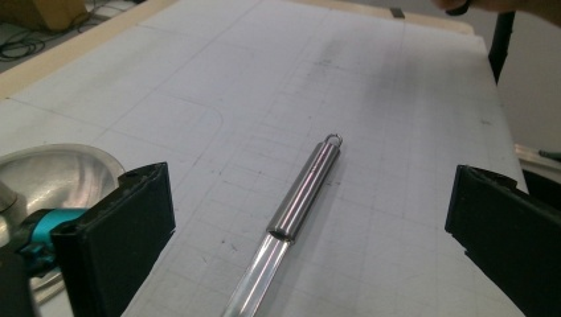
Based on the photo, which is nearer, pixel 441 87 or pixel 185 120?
pixel 185 120

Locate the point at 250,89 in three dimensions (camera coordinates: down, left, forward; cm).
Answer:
(-7.9, 3.4, 32.7)

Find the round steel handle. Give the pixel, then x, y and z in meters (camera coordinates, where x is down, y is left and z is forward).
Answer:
(304, 189), at (0.024, -0.019, 0.221)

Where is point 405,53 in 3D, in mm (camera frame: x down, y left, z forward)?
(-149, -177, 405)

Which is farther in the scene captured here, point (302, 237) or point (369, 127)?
point (369, 127)

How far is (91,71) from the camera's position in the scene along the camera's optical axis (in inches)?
13.31

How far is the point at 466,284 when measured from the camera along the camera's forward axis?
18.7 centimetres

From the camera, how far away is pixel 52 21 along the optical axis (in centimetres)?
169.1

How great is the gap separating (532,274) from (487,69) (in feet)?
1.371

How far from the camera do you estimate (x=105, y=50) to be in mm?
374

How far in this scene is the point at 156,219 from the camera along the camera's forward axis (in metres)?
0.073

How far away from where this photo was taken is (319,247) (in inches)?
7.90

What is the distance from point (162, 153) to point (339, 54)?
26.9cm

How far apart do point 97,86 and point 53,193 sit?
156mm

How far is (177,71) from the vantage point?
1.134 ft

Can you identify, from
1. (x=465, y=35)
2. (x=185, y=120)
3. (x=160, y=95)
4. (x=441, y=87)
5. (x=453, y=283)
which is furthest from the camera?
(x=465, y=35)

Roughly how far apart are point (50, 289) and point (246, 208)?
0.130m

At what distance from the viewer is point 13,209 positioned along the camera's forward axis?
19.4 centimetres
